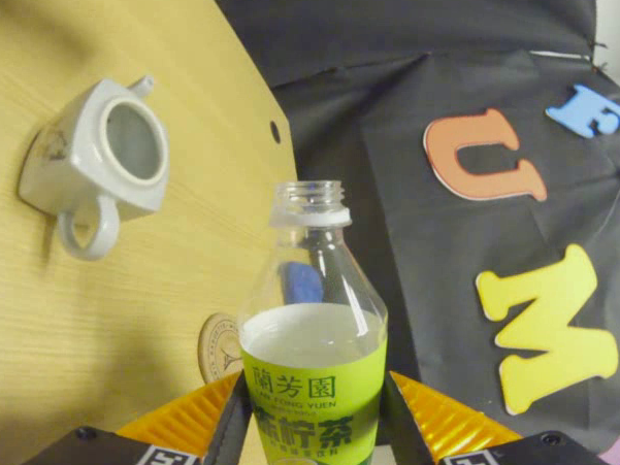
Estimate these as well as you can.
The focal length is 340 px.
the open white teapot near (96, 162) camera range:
107 mm
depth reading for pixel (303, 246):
115 mm
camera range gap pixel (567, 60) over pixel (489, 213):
282 mm
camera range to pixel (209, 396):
108 mm
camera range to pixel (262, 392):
107 mm
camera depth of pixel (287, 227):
115 mm
